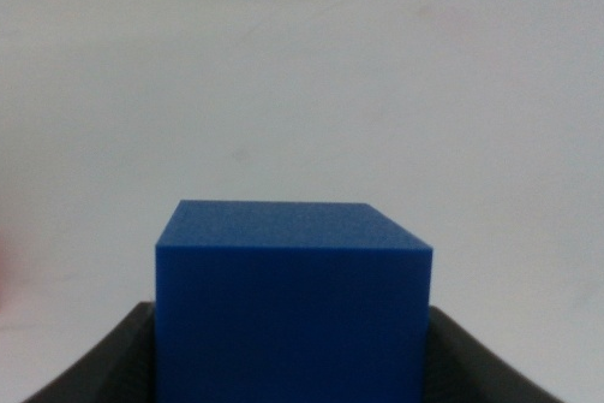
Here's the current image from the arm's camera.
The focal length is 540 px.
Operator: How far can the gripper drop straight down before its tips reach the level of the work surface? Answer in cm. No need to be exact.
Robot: 19
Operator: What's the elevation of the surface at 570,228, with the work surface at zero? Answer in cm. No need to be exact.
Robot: 0
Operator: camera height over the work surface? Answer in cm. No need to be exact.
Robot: 30
